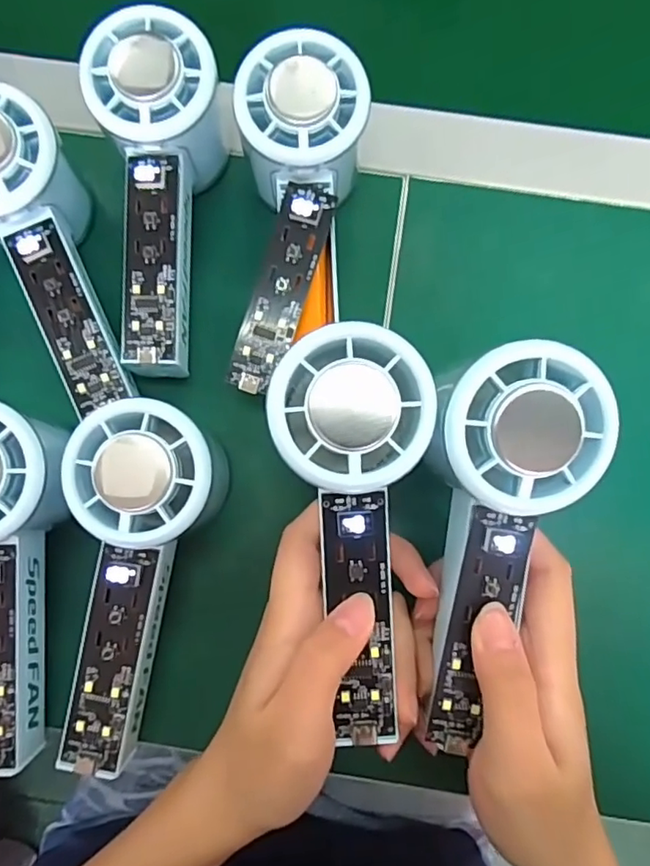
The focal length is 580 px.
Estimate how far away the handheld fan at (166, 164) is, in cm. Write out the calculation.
Endpoints: (129, 5), (187, 376)
True size ≈ 17.0 cm
Apparent size = sqrt((187 - 129)^2 + (376 - 5)^2) = 376 px
Depth = focal length * true size / apparent size = 580 * 17.0 / 376 = 26.2 cm
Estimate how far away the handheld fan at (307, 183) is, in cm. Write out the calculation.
Endpoints: (270, 35), (265, 392)
True size ≈ 16.4 cm
Apparent size = sqrt((270 - 265)^2 + (392 - 35)^2) = 357 px
Depth = focal length * true size / apparent size = 580 * 16.4 / 357 = 26.6 cm
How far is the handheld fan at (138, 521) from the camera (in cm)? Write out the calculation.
Endpoints: (182, 411), (55, 767)
True size ≈ 15.5 cm
Apparent size = sqrt((182 - 55)^2 + (767 - 411)^2) = 378 px
Depth = focal length * true size / apparent size = 580 * 15.5 / 378 = 23.8 cm
